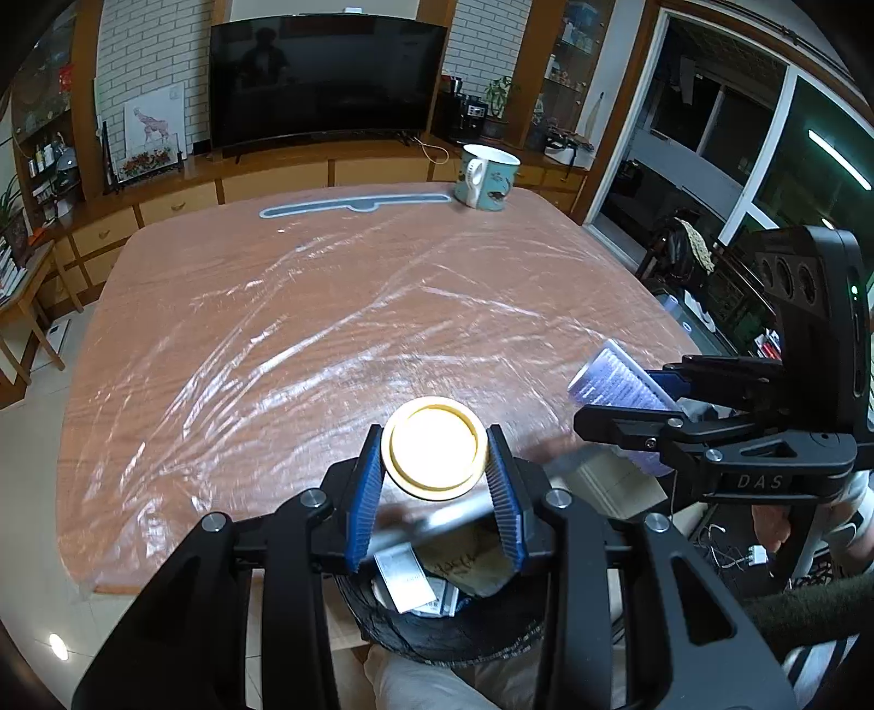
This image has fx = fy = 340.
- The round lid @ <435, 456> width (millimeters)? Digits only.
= 34
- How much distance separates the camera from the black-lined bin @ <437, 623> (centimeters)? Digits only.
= 31.2
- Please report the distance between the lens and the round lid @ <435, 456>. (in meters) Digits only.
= 0.101
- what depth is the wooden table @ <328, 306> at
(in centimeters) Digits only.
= 27.5
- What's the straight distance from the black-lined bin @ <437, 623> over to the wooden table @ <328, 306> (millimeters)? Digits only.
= 377
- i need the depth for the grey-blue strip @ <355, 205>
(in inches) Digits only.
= 15.9
